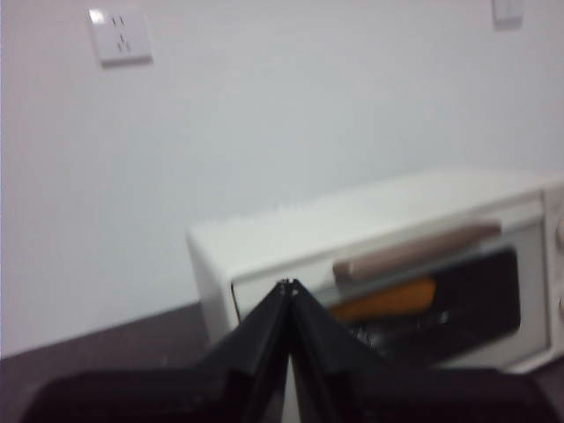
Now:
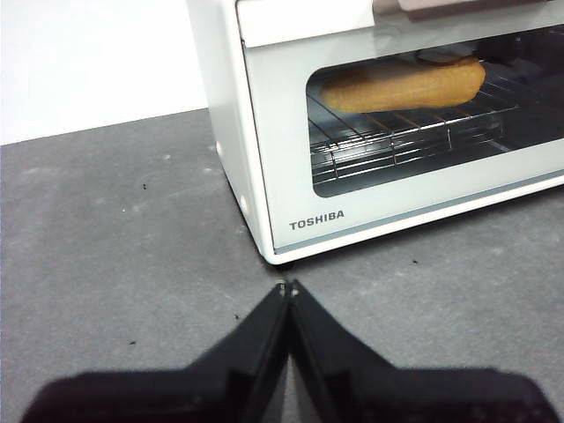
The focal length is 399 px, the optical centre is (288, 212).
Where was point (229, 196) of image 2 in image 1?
hidden
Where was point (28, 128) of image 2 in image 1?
[31, 340]
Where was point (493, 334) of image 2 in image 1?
out of view
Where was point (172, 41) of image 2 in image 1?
[170, 251]
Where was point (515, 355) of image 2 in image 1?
out of view
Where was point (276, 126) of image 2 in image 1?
hidden
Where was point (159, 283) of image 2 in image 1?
out of view
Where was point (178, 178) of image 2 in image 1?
hidden
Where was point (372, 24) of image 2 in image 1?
[333, 283]
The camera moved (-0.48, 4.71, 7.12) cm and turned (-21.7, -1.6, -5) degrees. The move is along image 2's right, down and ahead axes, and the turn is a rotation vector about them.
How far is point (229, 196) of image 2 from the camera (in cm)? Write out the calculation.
Match in image 1: hidden, so can't triangulate
Estimated depth ≈ 42.9 cm
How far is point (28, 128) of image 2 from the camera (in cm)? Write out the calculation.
Match in image 1: (31, 340)
Lens distortion: small
Without the rotation = (31, 340) rotated by (21.7, 1.6, 5) degrees = (52, 163)
Parallax in y = 163 - 128 = 35 px
Pixels from centre = 163 - 212 = -49 px
Depth = (focal length * move down - pixels from centre * move ahead) / parallax = (399 * 4.71 - (-49) * 7.12) / 35 = (1879.29 - (-348.88)) / 35 = 2228.17 / 35 = 63.7 cm
